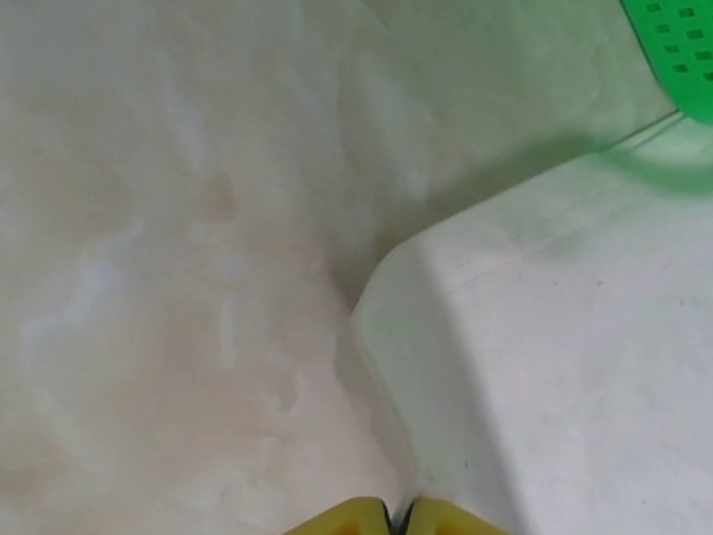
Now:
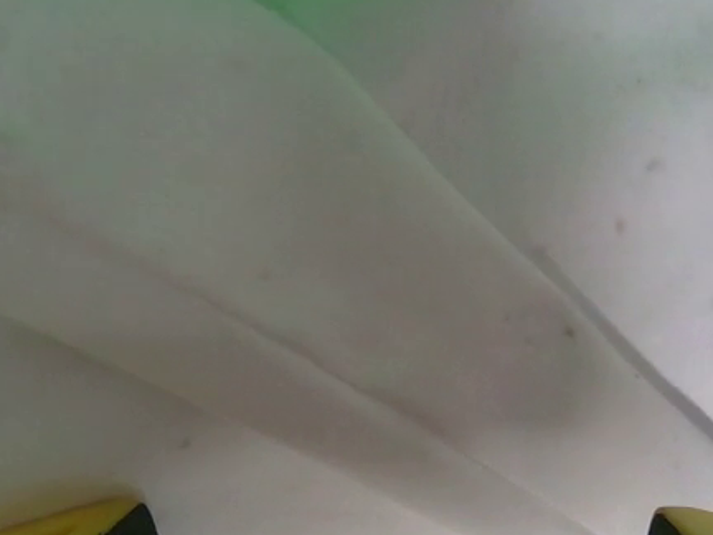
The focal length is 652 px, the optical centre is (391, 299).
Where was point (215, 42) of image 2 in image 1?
[611, 214]
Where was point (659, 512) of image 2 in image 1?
on the gripper
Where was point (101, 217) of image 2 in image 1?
[553, 264]
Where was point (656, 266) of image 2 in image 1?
out of view
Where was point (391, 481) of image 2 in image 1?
[594, 427]
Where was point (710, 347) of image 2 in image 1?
out of view
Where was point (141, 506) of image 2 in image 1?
on the gripper
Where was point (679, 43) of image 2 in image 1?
out of view
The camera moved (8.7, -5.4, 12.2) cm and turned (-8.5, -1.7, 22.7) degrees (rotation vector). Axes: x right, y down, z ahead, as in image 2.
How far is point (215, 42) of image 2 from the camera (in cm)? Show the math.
Match in image 1: (611, 214)
Lens distortion: small
Corrected for the turn = (611, 214) rotated by (8.5, 1.7, -22.7) degrees = (570, 26)
Parallax in x = 570 - 215 = 355 px
Pixels from centre = 570 - 391 = 179 px
Depth = (focal length · move right - pixels from centre · move ahead) / parallax = (652 · 8.7 - 179 · 12.2) / 355 = (5672.4 - 2183.8) / 355 = 3488.6 / 355 = 9.8 cm
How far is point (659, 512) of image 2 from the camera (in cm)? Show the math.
Match in image 1: it moves with the camera, so can't triangulate
Depth ≈ 9.1 cm
